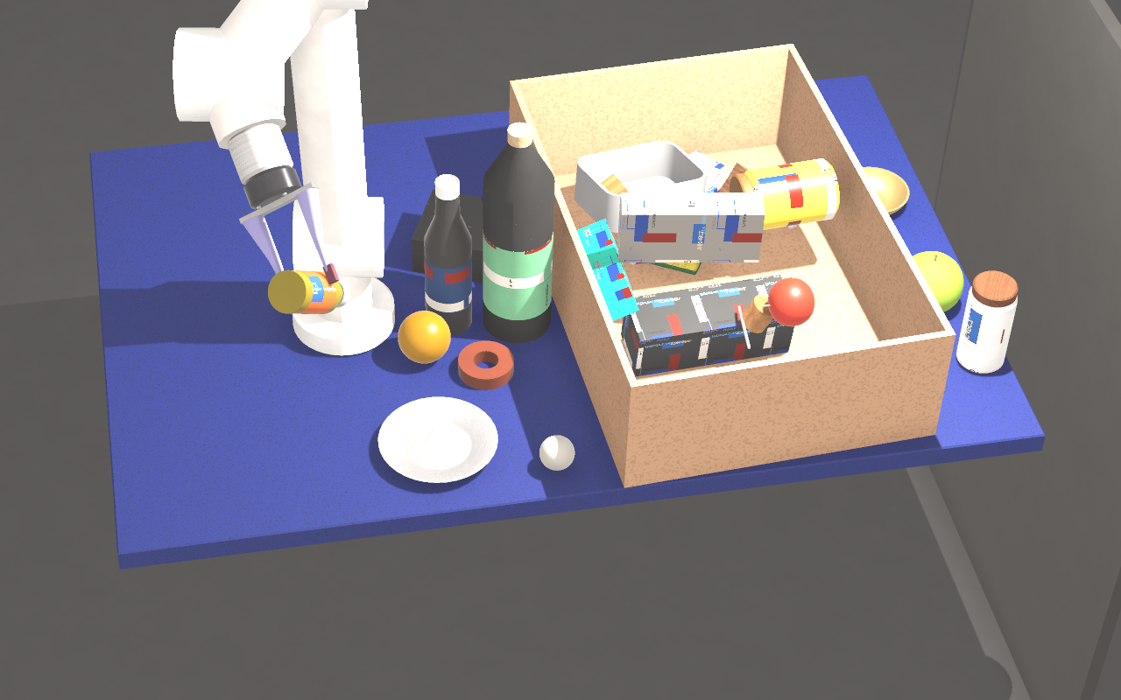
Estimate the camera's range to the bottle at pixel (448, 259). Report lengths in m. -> 2.74
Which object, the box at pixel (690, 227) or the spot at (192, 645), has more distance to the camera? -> spot at (192, 645)
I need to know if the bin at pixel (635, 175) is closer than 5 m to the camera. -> Yes.
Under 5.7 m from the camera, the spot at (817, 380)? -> Yes.
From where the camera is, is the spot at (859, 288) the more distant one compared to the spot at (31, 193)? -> No.
